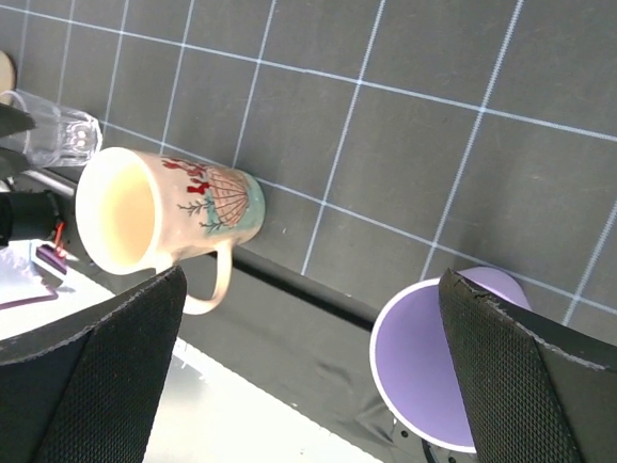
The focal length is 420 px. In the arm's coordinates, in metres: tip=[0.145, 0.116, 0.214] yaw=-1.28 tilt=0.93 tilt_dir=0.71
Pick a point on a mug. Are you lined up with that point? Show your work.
Mug: pixel (123, 186)
Going straight down, the gripper lands at: (439, 236)
Offset right in the image: about -0.218 m
Offset up in the image: about 0.037 m
Image right, in the arm's axes = (cos(yaw), sin(yaw)) = (cos(-1.28), sin(-1.28)) = (0.287, -0.958)
Image up, in the arm's axes = (-sin(yaw), cos(yaw)) = (0.958, 0.287)
Move = offset right * image right + offset up * image up = -0.218 * (0.287, -0.958) + 0.037 * (0.958, 0.287) = (-0.027, 0.219) m
Target = tip + move = (0.145, 0.116) + (-0.027, 0.219) = (0.118, 0.335) m
Distance to move = sqrt((-0.027)^2 + 0.219^2) = 0.221 m
Lined up (within 0.02 m)? 0.221 >= 0.02, so no
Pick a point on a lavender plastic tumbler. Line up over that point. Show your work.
Lavender plastic tumbler: pixel (410, 360)
Going straight down, the gripper lands at: (439, 236)
Offset right in the image: about 0.006 m (measured in the arm's xy plane; from this camera angle, the point appears left of the landing spot)
Offset up in the image: about -0.066 m
Image right, in the arm's axes = (cos(yaw), sin(yaw)) = (cos(-1.28), sin(-1.28)) = (0.287, -0.958)
Image up, in the arm's axes = (-sin(yaw), cos(yaw)) = (0.958, 0.287)
Move = offset right * image right + offset up * image up = 0.006 * (0.287, -0.958) + (-0.066) * (0.958, 0.287) = (-0.062, -0.025) m
Target = tip + move = (0.145, 0.116) + (-0.062, -0.025) = (0.083, 0.091) m
Distance to move = sqrt((-0.062)^2 + (-0.025)^2) = 0.067 m
Already lined up (within 0.02 m)? 0.067 >= 0.02, so no
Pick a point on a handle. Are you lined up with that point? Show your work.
Handle: pixel (194, 306)
Going straight down, the gripper lands at: (439, 236)
Offset right in the image: about -0.153 m
Offset up in the image: about -0.052 m
Image right, in the arm's axes = (cos(yaw), sin(yaw)) = (cos(-1.28), sin(-1.28)) = (0.287, -0.958)
Image up, in the arm's axes = (-sin(yaw), cos(yaw)) = (0.958, 0.287)
Move = offset right * image right + offset up * image up = -0.153 * (0.287, -0.958) + (-0.052) * (0.958, 0.287) = (-0.094, 0.132) m
Target = tip + move = (0.145, 0.116) + (-0.094, 0.132) = (0.051, 0.248) m
Distance to move = sqrt((-0.094)^2 + 0.132^2) = 0.162 m
Lined up (within 0.02 m)? 0.162 >= 0.02, so no
